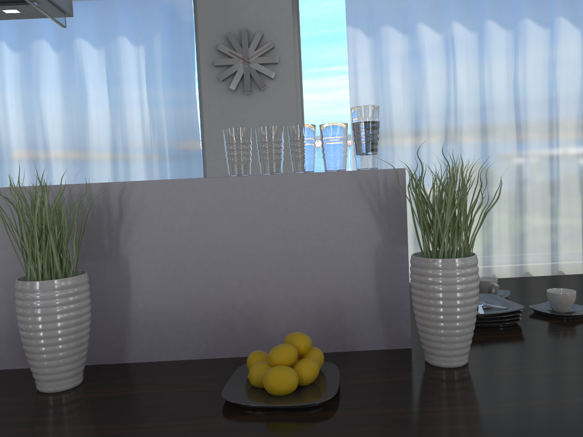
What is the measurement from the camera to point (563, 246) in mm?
4261

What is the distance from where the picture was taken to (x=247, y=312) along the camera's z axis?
1.24m

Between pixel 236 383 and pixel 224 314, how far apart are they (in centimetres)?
24

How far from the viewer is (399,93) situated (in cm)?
412

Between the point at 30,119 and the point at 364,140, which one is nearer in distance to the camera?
the point at 364,140

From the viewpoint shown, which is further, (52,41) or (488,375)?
(52,41)

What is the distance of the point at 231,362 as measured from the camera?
1.21 metres

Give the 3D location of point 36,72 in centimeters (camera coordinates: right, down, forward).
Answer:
(-207, -119, 411)

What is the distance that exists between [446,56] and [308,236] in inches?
134

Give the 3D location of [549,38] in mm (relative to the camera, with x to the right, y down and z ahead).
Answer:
(2088, -1460, 4092)

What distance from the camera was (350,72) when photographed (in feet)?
13.6

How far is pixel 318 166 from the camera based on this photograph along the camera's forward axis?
172 inches

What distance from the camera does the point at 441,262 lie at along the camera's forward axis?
1073mm

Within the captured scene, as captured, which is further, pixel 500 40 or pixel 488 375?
pixel 500 40

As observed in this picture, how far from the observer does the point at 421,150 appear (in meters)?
4.19

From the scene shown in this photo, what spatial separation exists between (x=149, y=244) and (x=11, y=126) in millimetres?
3574

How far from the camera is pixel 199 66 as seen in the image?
4.27m

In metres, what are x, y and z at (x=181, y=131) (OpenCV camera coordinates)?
(-0.89, -0.71, 4.10)

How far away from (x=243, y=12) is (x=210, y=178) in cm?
318

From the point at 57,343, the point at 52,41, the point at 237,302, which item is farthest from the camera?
the point at 52,41

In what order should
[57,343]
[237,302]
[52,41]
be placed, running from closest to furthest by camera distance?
1. [57,343]
2. [237,302]
3. [52,41]

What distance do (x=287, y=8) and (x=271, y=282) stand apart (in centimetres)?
331

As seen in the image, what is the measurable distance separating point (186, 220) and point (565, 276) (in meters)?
1.60
